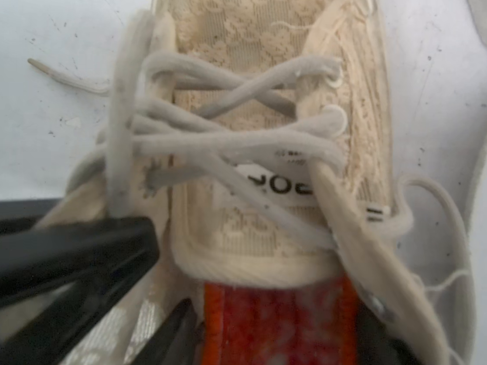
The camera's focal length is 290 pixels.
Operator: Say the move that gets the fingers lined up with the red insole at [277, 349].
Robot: Left 0.000 m, then down 0.008 m
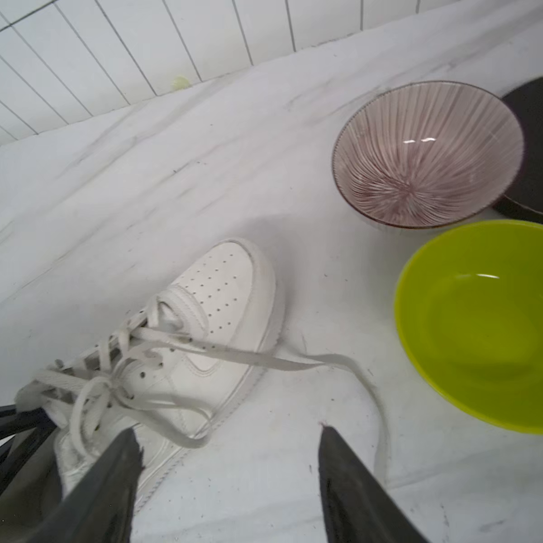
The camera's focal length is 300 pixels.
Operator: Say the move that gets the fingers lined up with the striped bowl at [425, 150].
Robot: Right 0.162 m, then up 0.058 m
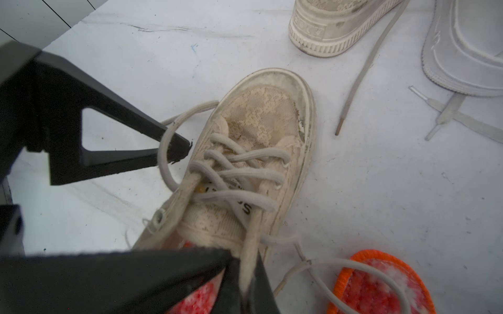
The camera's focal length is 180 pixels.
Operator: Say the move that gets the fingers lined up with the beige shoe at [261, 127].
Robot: Right 0.012 m, then up 0.045 m
